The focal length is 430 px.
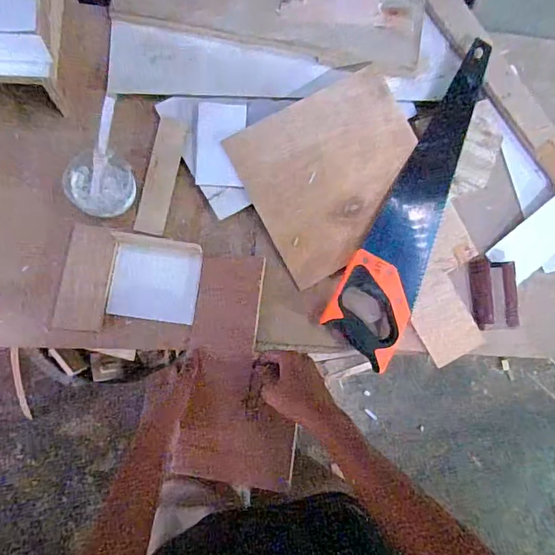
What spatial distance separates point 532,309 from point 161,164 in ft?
2.02

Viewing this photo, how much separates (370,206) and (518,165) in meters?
0.27

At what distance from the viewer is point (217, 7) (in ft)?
2.19

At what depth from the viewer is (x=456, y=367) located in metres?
0.63

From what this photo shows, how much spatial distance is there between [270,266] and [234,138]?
0.648ft

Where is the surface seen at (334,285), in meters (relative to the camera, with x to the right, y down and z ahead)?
(0.083, 0.011, 0.634)

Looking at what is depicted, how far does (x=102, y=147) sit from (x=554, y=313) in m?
0.72

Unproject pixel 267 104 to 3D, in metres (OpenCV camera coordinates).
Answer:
(-0.015, -0.257, 0.645)

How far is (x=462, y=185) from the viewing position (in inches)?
26.70

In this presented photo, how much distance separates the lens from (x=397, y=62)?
2.147 ft

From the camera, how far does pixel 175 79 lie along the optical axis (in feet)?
2.19

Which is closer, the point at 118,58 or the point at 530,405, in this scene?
the point at 530,405

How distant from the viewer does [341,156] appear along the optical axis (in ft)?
2.11

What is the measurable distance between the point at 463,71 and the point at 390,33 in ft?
0.42

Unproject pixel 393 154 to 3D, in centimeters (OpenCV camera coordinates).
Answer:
(17.3, -18.3, 64.6)

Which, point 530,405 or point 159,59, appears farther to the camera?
point 159,59

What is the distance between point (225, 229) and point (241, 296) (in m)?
0.10

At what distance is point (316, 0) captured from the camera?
66.4 centimetres

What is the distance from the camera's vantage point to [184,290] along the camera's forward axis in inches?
24.54

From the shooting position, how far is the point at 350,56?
661mm
